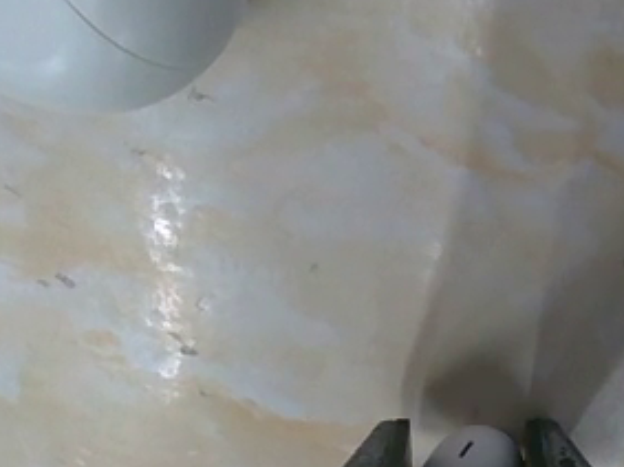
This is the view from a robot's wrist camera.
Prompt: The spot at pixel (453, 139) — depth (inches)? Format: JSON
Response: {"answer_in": 4.6}

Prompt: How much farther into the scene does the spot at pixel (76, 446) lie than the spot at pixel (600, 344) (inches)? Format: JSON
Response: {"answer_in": 2.6}

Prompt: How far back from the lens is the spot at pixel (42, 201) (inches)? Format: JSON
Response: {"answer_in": 6.0}

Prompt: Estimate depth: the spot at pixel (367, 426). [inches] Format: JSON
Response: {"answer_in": 6.2}

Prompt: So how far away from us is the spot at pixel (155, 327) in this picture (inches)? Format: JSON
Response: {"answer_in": 6.4}

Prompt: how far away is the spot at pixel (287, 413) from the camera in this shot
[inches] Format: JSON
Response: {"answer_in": 6.4}

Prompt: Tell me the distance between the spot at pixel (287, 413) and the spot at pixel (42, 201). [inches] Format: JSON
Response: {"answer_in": 2.0}

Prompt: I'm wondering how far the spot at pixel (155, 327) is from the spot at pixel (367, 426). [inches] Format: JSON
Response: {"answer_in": 1.5}

